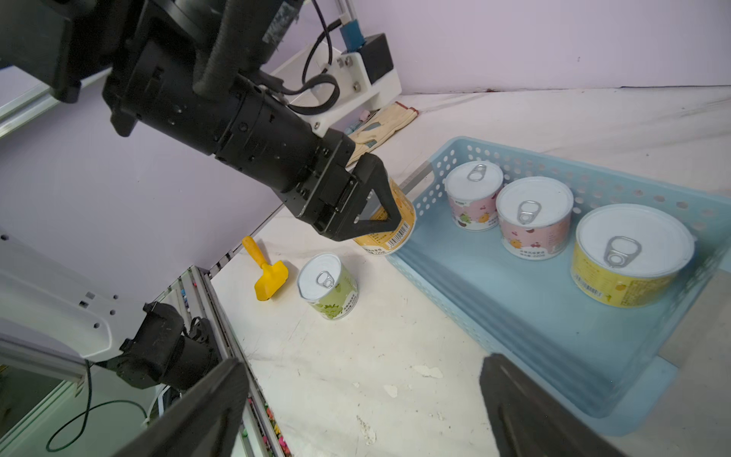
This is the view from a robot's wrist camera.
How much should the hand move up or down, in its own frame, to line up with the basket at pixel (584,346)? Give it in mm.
You'd move 124 millimetres down.
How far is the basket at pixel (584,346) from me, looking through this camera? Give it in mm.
It's 249 millimetres away.
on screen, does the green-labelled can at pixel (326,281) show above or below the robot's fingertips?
The green-labelled can at pixel (326,281) appears above the robot's fingertips in the photo.
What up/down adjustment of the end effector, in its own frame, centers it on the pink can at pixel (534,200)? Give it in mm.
It's 24 millimetres down.
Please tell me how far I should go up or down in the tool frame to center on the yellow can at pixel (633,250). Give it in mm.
Move the gripper 34 millimetres down.
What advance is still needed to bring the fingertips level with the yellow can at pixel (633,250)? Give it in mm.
134 millimetres ahead.
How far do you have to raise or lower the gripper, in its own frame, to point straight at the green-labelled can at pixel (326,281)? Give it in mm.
Move the gripper 144 millimetres down.
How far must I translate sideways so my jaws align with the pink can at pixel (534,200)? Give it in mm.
Something like 200 millimetres to the right.
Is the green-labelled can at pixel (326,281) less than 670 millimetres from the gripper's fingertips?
Yes.
